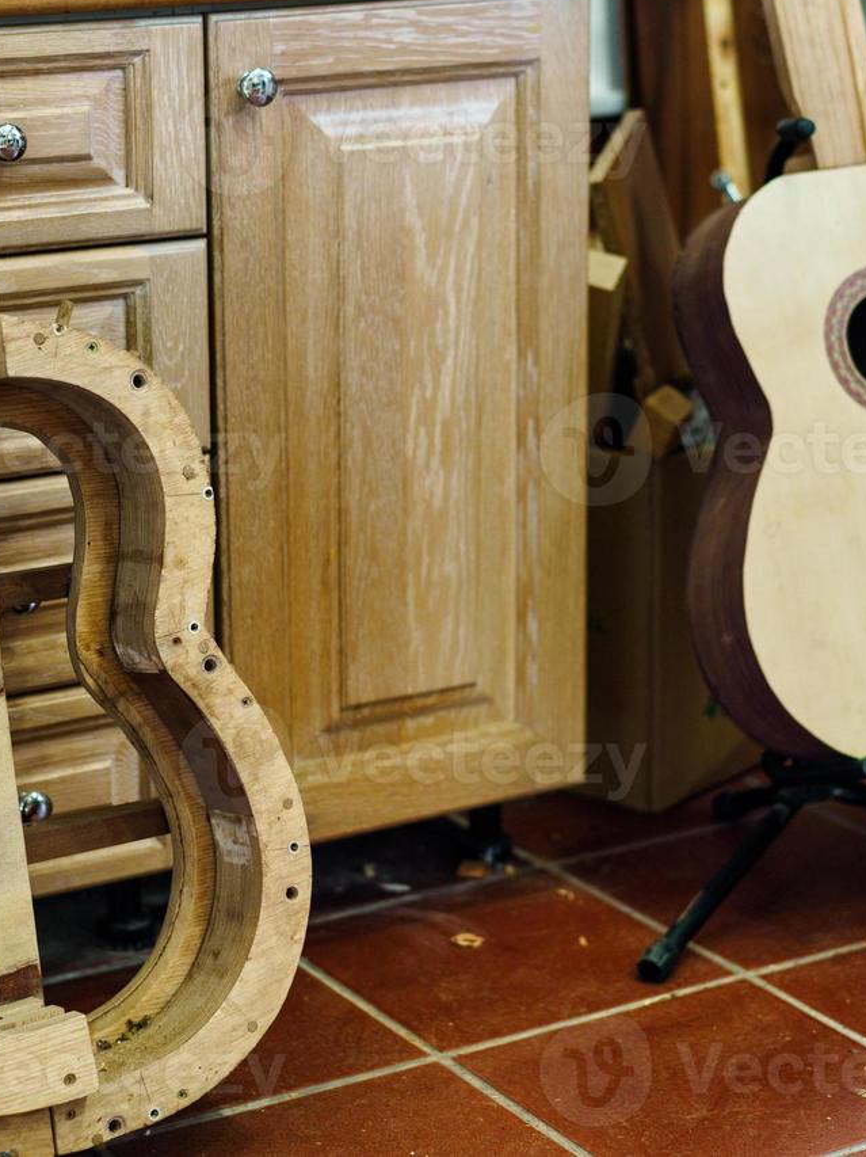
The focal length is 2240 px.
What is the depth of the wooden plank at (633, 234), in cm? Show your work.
Opposite edges: (611, 129), (684, 388)
Physical size ≈ 30.1 cm
Size in the image = sqrt((684 - 611)^2 + (388 - 129)^2) = 269 px
Distance from the camera = focal length * physical size / size in the image = 2240 * 30.1 / 269 = 250.6 cm
